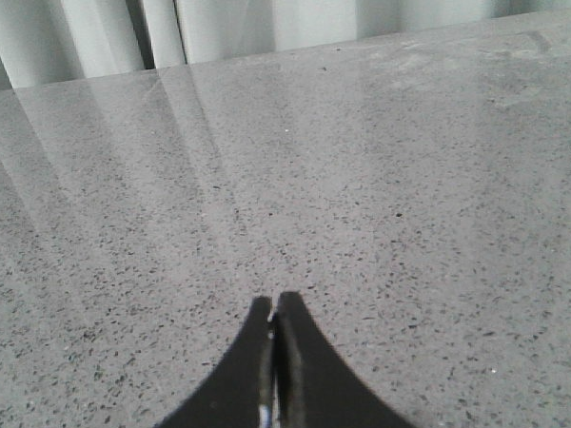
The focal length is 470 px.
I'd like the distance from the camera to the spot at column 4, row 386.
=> 20 cm.
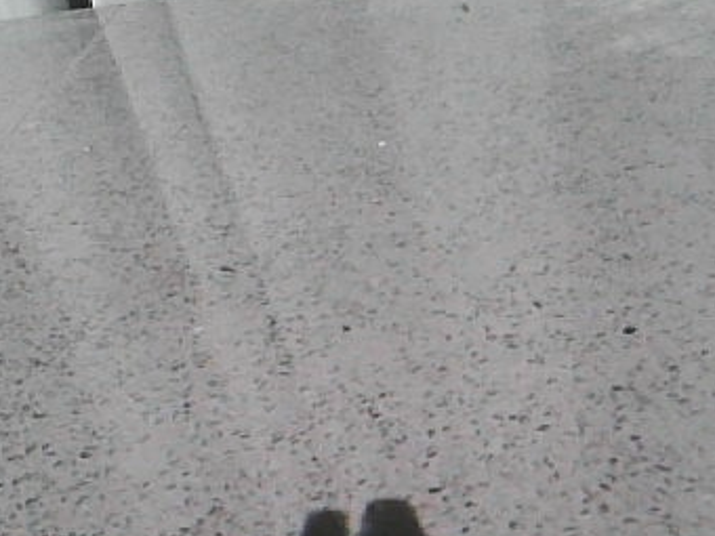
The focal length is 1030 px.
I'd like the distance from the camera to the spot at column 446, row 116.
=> 40 cm.
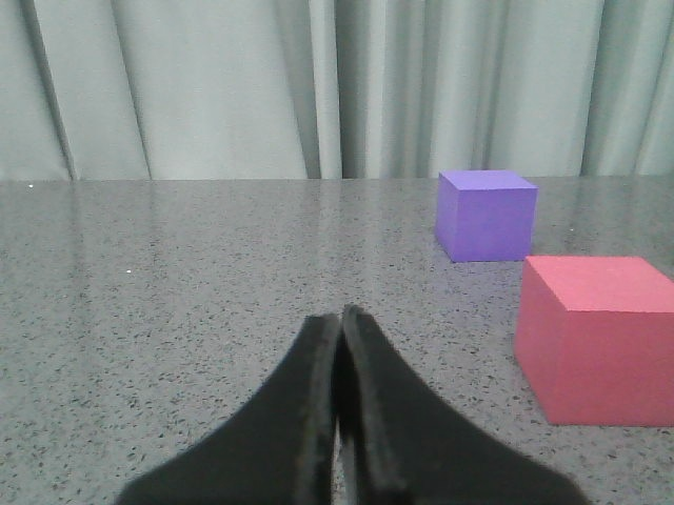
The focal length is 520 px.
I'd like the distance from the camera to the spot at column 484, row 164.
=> 70 cm.
